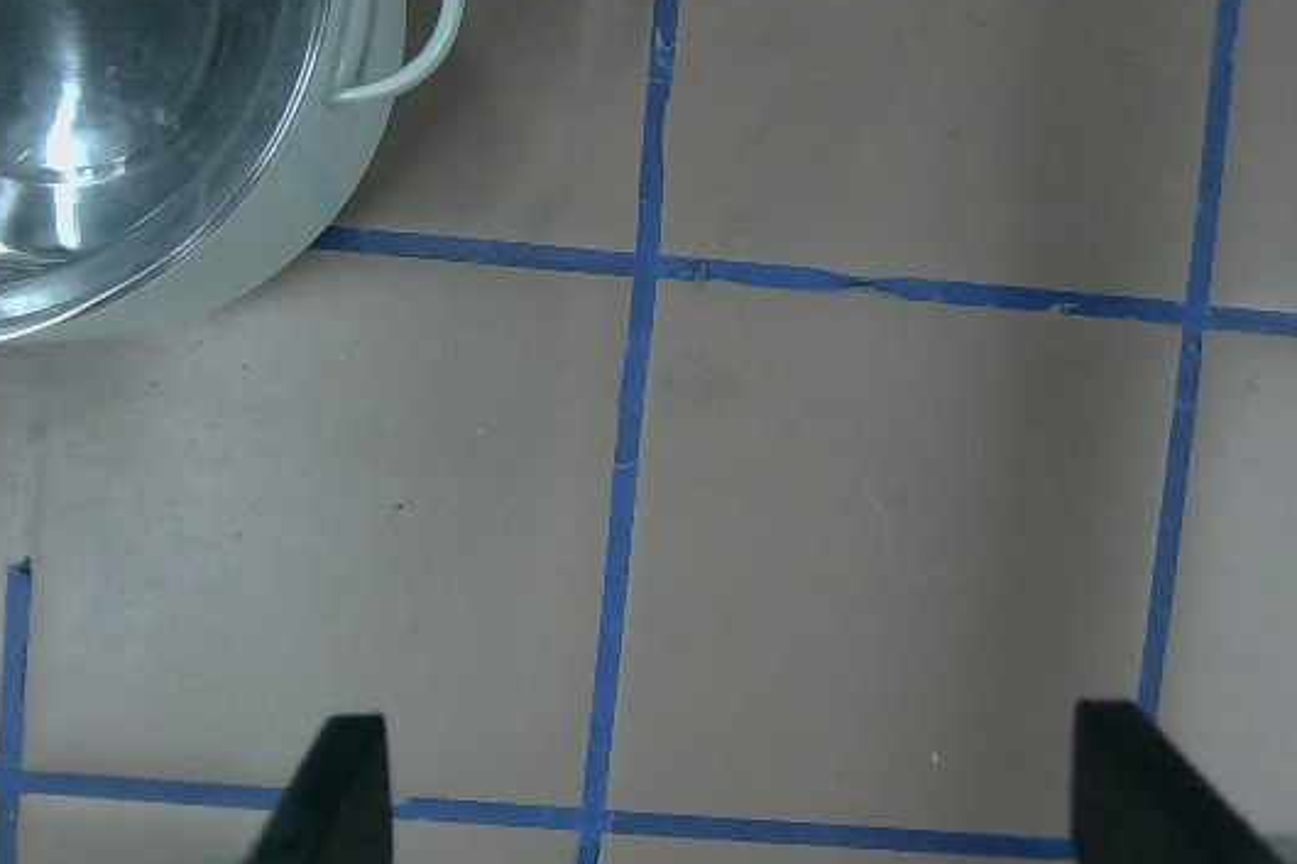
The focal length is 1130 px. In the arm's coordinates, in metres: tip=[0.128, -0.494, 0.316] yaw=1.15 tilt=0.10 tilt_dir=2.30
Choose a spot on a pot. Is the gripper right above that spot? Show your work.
Pot: at (130, 69)
Going straight down, the gripper lands at: (640, 458)
Gap right in the picture ≈ -0.182 m
Gap up in the picture ≈ 0.151 m
Picture right, in the arm's axes = (cos(yaw), sin(yaw)) = (cos(1.15), sin(1.15)) = (0.408, 0.913)
Picture up, in the arm's axes = (-sin(yaw), cos(yaw)) = (-0.913, 0.408)
Move = gap right * picture right + gap up * picture up = -0.182 * (0.408, 0.913) + 0.151 * (-0.913, 0.408) = (-0.212, -0.105) m
Goal = tip + move = (0.128, -0.494) + (-0.212, -0.105) = (-0.084, -0.599) m
Length of the move = sqrt((-0.212)^2 + (-0.105)^2) = 0.237 m
Lined up (within 0.02 m)? 0.237 >= 0.02, so no
